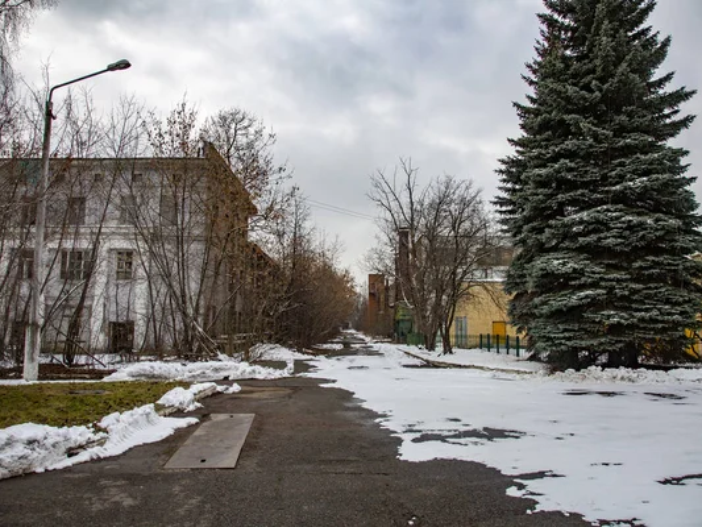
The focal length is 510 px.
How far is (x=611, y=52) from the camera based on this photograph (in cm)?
1625

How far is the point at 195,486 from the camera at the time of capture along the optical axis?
4888 mm

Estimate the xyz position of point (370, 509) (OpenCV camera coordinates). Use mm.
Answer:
(168, 2092, 4323)

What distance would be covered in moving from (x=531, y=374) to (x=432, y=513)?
13744mm

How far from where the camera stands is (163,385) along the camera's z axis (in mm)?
12877

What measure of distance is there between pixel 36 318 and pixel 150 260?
32.2 ft

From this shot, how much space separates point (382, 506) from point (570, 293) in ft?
44.5

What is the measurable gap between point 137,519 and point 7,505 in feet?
4.07

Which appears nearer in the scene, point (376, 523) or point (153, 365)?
point (376, 523)

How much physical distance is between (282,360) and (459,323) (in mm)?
22572

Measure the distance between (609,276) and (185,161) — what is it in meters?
16.2

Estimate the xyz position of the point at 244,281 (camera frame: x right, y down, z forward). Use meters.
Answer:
(-4.80, 0.80, 22.83)

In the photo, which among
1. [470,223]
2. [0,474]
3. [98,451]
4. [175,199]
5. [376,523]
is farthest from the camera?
[470,223]

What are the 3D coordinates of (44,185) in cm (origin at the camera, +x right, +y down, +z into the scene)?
(-824, -210, 1366)

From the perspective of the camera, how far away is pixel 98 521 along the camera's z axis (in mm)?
4019

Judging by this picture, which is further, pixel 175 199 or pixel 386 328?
pixel 386 328

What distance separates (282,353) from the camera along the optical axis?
31125 millimetres

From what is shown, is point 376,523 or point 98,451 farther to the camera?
point 98,451

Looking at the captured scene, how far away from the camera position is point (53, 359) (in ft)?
63.1

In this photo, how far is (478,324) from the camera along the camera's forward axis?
44177 millimetres

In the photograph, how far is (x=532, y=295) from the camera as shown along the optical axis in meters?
19.6

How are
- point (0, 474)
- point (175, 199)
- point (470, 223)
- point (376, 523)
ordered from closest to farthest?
point (376, 523), point (0, 474), point (175, 199), point (470, 223)

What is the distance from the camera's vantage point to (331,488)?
4903 mm
